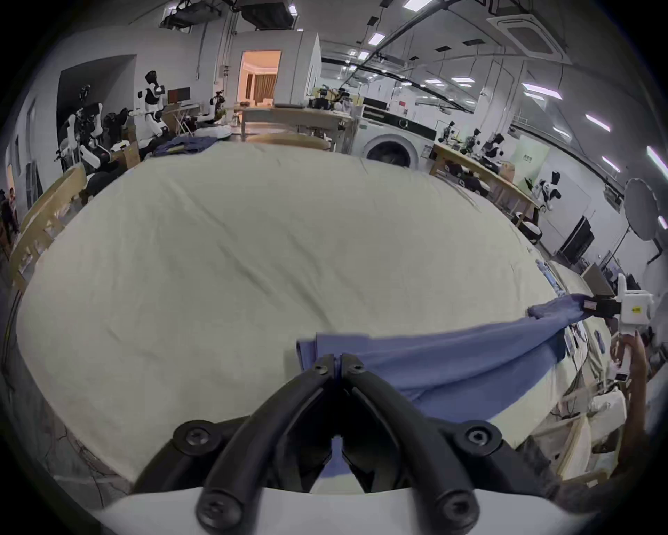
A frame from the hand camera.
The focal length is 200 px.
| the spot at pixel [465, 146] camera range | 3854 millimeters |
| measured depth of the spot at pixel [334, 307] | 250 millimeters |
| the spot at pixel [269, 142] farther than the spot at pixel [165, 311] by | 1153 millimeters |
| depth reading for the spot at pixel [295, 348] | 201 millimeters |
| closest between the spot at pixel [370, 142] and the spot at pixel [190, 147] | The spot at pixel [190, 147] |
